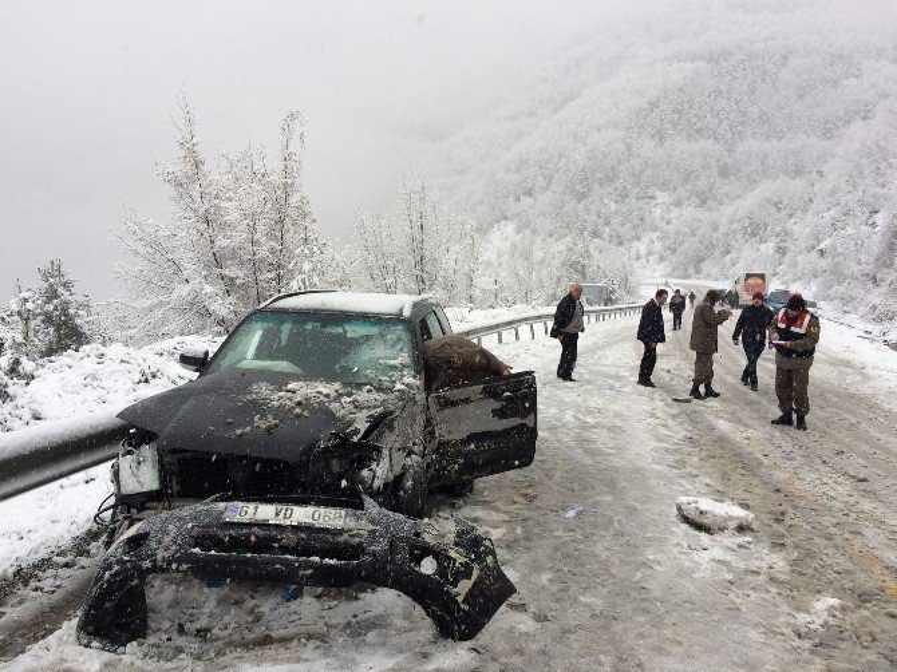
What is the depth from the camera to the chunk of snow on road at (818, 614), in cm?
323.0
